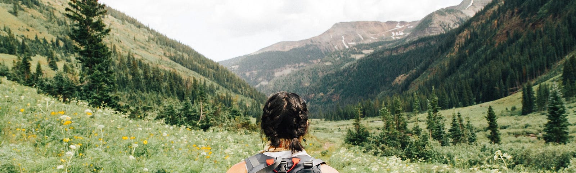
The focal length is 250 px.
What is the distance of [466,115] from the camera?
247ft

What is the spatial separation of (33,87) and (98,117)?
10.8m

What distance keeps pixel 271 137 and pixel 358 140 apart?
121ft

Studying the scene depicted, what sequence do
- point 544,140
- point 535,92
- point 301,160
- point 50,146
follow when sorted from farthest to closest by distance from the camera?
point 535,92, point 544,140, point 50,146, point 301,160

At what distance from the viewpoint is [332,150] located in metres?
23.4

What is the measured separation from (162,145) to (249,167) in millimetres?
6910

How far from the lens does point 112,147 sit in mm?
6898

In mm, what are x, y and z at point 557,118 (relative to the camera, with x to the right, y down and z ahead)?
(35589, 4202, 32656)

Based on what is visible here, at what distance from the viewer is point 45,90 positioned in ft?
99.3

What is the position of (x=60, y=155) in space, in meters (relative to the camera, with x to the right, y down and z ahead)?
(-5.25, 1.59, 5.71)

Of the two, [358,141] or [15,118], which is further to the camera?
[358,141]

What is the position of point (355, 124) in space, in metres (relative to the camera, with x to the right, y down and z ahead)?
(11.43, 6.37, 41.91)

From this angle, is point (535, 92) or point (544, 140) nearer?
point (544, 140)

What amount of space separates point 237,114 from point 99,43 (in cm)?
5356

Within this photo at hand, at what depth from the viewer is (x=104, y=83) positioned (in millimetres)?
26953

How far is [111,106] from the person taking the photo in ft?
91.6

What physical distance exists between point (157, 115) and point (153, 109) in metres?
33.4

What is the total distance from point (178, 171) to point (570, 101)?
8695 centimetres

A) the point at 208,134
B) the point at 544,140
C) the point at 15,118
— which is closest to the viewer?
the point at 15,118

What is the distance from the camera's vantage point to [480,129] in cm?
5119

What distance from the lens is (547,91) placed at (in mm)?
67875

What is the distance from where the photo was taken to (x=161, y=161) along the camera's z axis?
20.3ft

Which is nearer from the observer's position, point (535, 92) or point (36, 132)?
point (36, 132)
